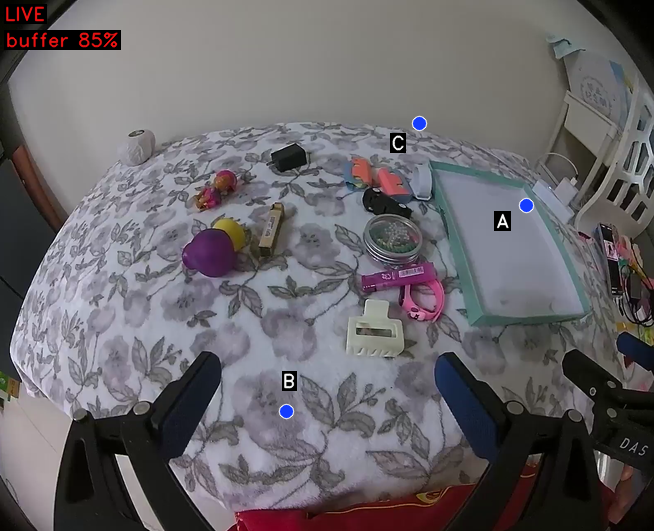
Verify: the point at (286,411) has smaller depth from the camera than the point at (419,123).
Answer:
Yes
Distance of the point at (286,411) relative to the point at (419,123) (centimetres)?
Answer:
Approximately 66.1 centimetres
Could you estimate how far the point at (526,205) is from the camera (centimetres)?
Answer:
Approximately 38.1 centimetres
